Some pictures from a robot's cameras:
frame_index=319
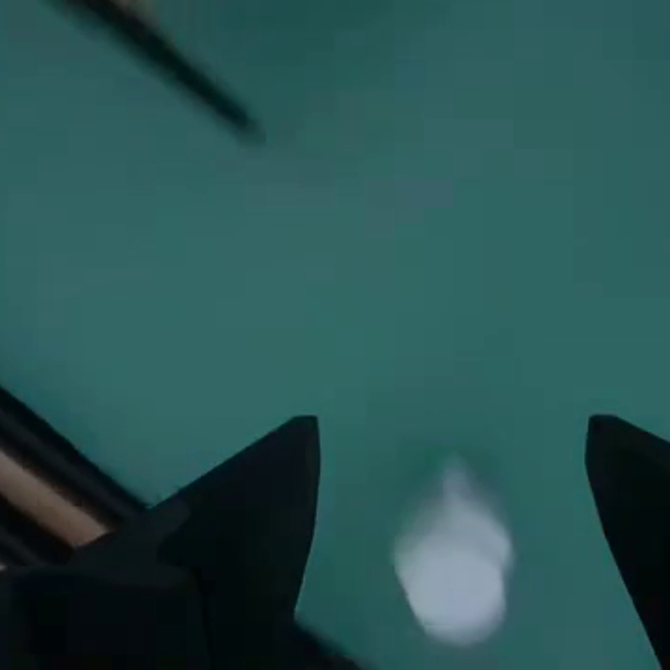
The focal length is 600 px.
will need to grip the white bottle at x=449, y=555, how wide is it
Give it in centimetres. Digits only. 6.7
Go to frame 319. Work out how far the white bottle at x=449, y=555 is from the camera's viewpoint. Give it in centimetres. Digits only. 33.0
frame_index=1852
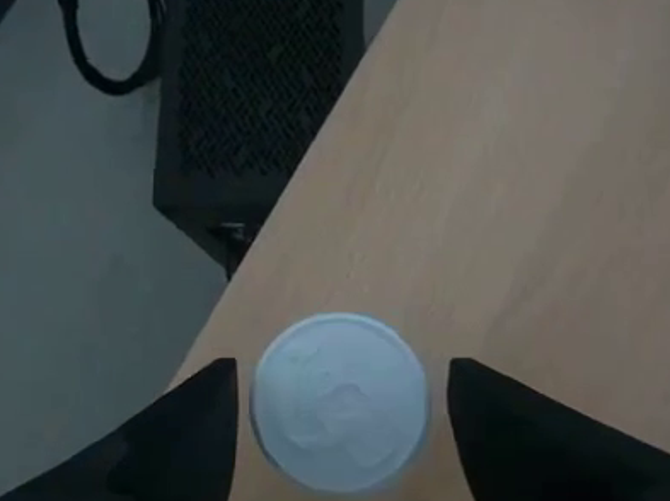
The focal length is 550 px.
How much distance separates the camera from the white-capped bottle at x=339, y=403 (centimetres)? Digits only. 10.0
